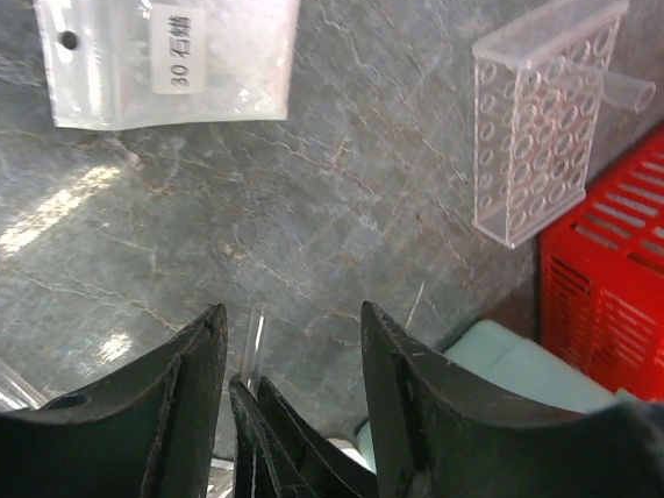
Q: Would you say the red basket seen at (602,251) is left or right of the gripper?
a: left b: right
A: b
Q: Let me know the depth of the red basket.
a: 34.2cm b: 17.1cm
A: a
